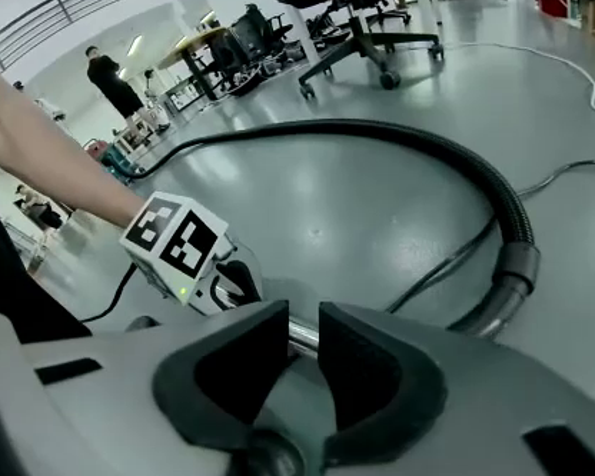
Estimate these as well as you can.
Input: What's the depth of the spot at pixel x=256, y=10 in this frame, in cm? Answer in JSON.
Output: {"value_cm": 265.7}
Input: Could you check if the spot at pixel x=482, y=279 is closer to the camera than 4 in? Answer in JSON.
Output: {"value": false}
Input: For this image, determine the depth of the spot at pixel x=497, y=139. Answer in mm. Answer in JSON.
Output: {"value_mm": 308}
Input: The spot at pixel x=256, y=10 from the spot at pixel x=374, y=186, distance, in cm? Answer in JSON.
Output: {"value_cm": 476.4}
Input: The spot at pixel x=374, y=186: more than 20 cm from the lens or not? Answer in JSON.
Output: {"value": true}
